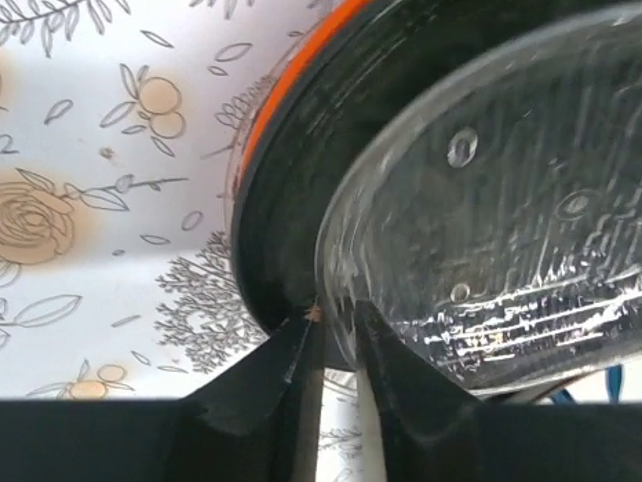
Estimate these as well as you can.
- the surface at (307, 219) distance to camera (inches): 4.5
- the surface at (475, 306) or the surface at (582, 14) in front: surface at (582, 14)
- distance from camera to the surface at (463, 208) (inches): 4.9
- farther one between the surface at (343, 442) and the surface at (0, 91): surface at (343, 442)
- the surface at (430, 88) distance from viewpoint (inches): 3.9
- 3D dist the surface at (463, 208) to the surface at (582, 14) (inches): 1.8
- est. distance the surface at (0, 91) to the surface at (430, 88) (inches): 4.0
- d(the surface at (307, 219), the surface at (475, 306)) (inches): 2.4
